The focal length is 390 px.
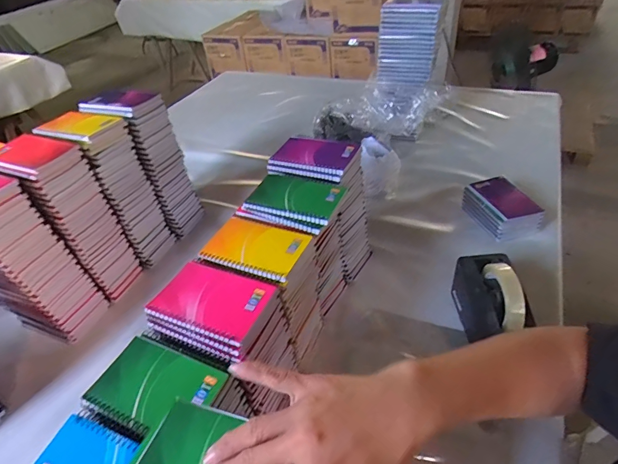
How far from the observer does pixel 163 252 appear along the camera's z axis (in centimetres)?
81.2

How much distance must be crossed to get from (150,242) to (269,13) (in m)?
1.679

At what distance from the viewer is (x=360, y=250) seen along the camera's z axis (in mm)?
723

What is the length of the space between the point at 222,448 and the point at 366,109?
2.511ft

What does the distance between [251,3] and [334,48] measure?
0.793 m

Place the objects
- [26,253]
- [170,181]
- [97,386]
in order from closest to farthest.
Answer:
[97,386] → [26,253] → [170,181]

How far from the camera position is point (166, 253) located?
821 millimetres

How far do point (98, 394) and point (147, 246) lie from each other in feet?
1.375

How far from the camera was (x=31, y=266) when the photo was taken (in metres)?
0.592

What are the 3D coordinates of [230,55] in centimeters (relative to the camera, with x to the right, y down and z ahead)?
(-43.9, -98.9, 218.8)

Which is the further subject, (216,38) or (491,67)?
(216,38)

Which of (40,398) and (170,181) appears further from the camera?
(170,181)

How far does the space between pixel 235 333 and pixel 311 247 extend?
15.6 centimetres

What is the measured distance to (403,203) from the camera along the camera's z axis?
862mm

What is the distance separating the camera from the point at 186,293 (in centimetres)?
46.1

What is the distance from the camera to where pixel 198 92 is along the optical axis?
1.531 metres

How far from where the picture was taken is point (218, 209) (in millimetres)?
911

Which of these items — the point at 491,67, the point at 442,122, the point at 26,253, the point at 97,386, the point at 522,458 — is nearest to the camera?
the point at 97,386

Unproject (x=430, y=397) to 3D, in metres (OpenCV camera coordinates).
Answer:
(0.082, 0.113, 0.266)

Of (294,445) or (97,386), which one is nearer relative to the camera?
(294,445)

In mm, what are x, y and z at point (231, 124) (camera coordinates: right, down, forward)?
(-308, -428, 1558)

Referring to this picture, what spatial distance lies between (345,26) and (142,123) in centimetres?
145.4

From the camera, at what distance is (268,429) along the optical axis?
0.264 m
